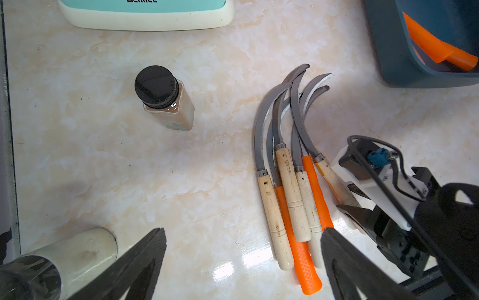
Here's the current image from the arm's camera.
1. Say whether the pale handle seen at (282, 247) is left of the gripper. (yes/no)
No.
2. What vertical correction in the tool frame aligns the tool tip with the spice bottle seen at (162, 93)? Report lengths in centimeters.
5.2 centimeters up.
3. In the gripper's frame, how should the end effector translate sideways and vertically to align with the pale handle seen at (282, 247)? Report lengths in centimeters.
5.8 centimeters right and 14.2 centimeters down.
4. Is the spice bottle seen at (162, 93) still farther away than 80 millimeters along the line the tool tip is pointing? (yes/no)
Yes.
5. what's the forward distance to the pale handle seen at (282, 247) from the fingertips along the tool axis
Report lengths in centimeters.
About 8.8 centimeters.
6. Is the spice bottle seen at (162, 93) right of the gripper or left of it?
Left.
